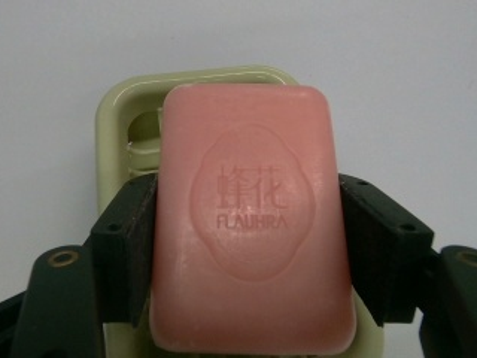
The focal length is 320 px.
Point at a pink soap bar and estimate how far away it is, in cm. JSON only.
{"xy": [251, 287], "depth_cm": 7.1}
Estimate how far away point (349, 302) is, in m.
0.074
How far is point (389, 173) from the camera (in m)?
0.157
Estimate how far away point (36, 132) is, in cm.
15.3
